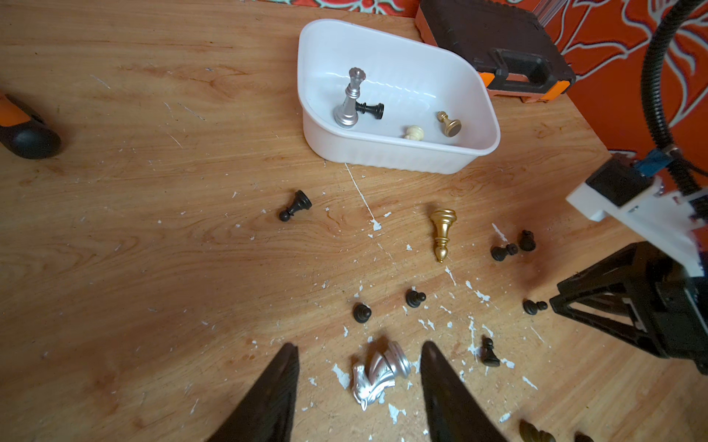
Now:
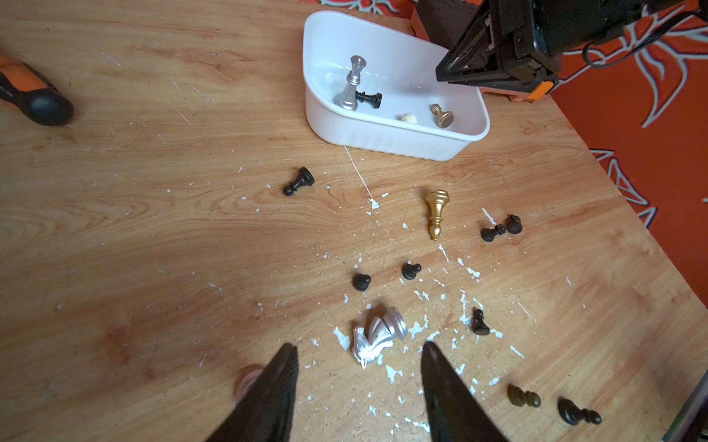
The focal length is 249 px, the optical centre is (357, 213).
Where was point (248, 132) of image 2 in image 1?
[243, 153]
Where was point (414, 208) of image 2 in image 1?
[419, 227]
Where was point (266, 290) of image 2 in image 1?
[261, 326]
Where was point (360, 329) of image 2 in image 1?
[360, 367]
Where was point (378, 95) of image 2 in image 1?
[380, 106]
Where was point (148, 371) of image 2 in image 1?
[137, 420]
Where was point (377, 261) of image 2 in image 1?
[379, 288]
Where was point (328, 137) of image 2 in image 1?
[326, 155]
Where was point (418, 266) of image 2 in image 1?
[422, 295]
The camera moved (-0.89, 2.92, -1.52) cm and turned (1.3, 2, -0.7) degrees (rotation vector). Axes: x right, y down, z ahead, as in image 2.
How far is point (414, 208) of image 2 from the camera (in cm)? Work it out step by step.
In image 1: (419, 227)
Lens distortion: small
Corrected for the turn = (419, 227) rotated by (-1.3, -2, 0.7) degrees = (410, 233)
Parallax in y = 233 - 208 = 25 px
Pixels from centre = 233 - 213 = 20 px
Depth = (focal length × move down - pixels from centre × move ahead) / parallax = (249 × 2.92 - 20 × (-1.52)) / 25 = (727.08 - (-30.4)) / 25 = 757.48 / 25 = 30.3 cm
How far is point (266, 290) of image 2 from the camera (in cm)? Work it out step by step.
In image 1: (261, 326)
Lens distortion: small, but non-square pixels can throw off triangulation
Depth ≈ 22.1 cm
